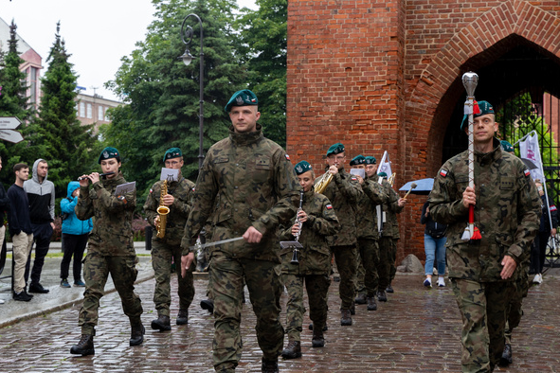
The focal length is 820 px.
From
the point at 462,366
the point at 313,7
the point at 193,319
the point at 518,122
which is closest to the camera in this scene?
the point at 462,366

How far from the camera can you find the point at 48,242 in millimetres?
13219

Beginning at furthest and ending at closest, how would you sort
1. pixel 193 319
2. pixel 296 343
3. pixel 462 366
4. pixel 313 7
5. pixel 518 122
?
pixel 518 122, pixel 313 7, pixel 193 319, pixel 296 343, pixel 462 366

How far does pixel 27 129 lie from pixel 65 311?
1384 inches

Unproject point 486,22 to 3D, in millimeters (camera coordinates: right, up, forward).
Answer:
(4374, 3480, 17470)

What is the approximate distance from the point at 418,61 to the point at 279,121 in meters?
22.0

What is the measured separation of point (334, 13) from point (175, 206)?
9150mm

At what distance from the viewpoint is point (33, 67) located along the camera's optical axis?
67.4 metres

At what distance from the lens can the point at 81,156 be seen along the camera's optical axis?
46.2 meters

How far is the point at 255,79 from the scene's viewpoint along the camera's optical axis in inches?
1666

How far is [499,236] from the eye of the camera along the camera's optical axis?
5.83m

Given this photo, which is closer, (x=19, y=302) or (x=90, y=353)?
(x=90, y=353)

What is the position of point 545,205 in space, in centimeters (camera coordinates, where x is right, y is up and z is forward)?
(449, -33, 1391)

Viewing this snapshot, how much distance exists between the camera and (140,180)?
45.6 metres

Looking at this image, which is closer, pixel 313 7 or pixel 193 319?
pixel 193 319

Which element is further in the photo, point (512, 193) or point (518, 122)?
point (518, 122)

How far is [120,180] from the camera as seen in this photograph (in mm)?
8618

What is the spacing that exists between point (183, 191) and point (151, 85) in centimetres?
3630

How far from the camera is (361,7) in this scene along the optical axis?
56.9ft

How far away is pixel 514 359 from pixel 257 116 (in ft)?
11.7

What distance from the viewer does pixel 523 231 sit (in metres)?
5.83

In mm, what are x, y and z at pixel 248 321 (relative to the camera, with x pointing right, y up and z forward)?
(-396, -1710, 10403)

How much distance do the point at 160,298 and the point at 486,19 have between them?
35.8ft
